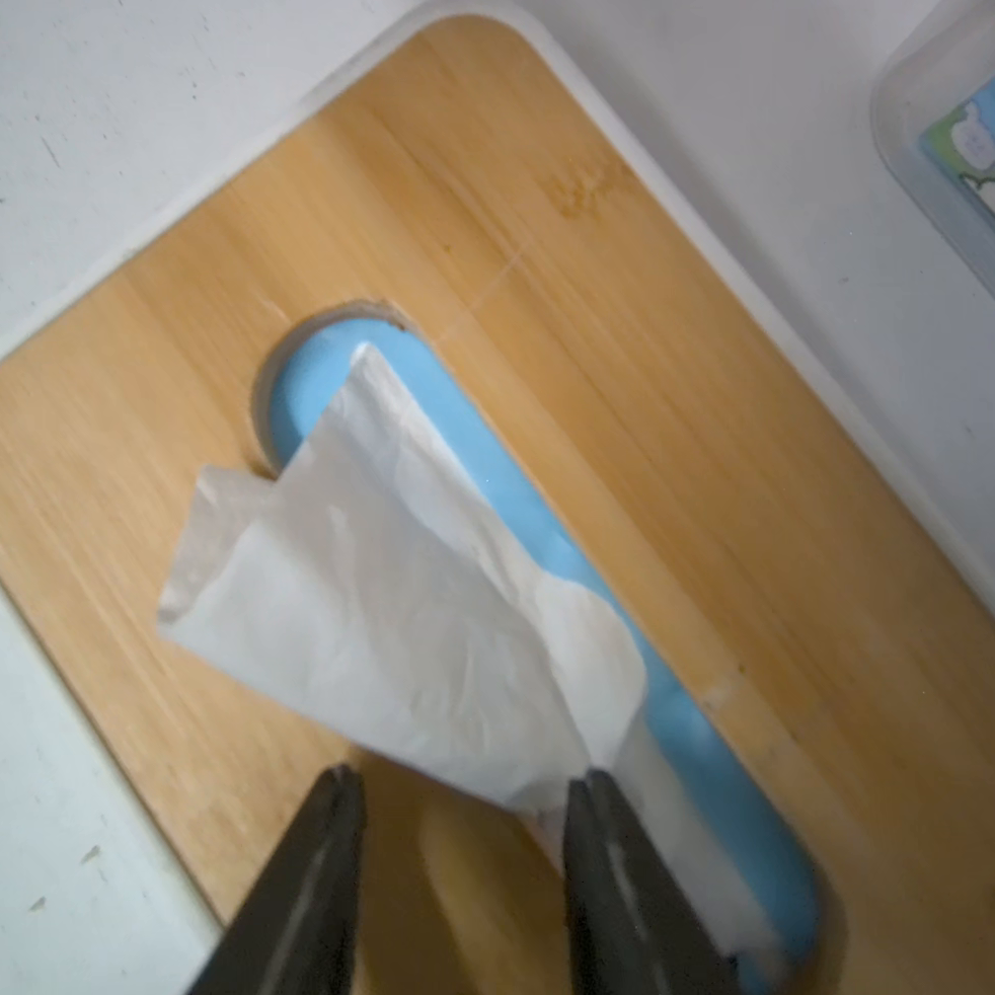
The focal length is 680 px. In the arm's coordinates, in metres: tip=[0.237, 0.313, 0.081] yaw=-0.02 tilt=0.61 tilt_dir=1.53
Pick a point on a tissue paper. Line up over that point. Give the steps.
Tissue paper: pixel (401, 614)
Going straight down, the gripper lands at: (457, 807)
Error right in the picture ≈ -0.008 m
Error up in the picture ≈ 0.026 m
Picture right, in the arm's axes = (cos(yaw), sin(yaw)) = (cos(-0.02), sin(-0.02)) = (1.000, -0.020)
Picture up, in the arm's axes = (-sin(yaw), cos(yaw)) = (0.020, 1.000)
Move = error right · picture right + error up · picture up = -0.008 · (1.000, -0.020) + 0.026 · (0.020, 1.000) = (-0.007, 0.026) m
New position = tip + move = (0.237, 0.313) + (-0.007, 0.026) = (0.230, 0.339) m
Distance to move = √((-0.007)² + 0.026²) = 0.027 m
Lined up before moving (within 0.02 m)? 0.027 ≥ 0.02, so no
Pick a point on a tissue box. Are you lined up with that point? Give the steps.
Tissue box: pixel (529, 215)
Going straight down, the gripper lands at: (457, 807)
Error right in the picture ≈ 0.011 m
Error up in the picture ≈ 0.082 m
Picture right, in the arm's axes = (cos(yaw), sin(yaw)) = (cos(-0.02), sin(-0.02)) = (1.000, -0.020)
Picture up, in the arm's axes = (-sin(yaw), cos(yaw)) = (0.020, 1.000)
Move = error right · picture right + error up · picture up = 0.011 · (1.000, -0.020) + 0.082 · (0.020, 1.000) = (0.013, 0.082) m
New position = tip + move = (0.237, 0.313) + (0.013, 0.082) = (0.250, 0.395) m
Distance to move = √(0.013² + 0.082²) = 0.083 m
Lined up (within 0.02 m)? 0.083 ≥ 0.02, so no
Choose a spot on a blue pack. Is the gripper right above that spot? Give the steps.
Blue pack: pixel (307, 389)
Going straight down, the gripper lands at: (457, 807)
Error right in the picture ≈ -0.024 m
Error up in the picture ≈ 0.057 m
Picture right, in the arm's axes = (cos(yaw), sin(yaw)) = (cos(-0.02), sin(-0.02)) = (1.000, -0.020)
Picture up, in the arm's axes = (-sin(yaw), cos(yaw)) = (0.020, 1.000)
Move = error right · picture right + error up · picture up = -0.024 · (1.000, -0.020) + 0.057 · (0.020, 1.000) = (-0.023, 0.057) m
New position = tip + move = (0.237, 0.313) + (-0.023, 0.057) = (0.214, 0.370) m
Distance to move = √((-0.023)² + 0.057²) = 0.061 m
Lined up (within 0.02 m)? 0.061 ≥ 0.02, so no
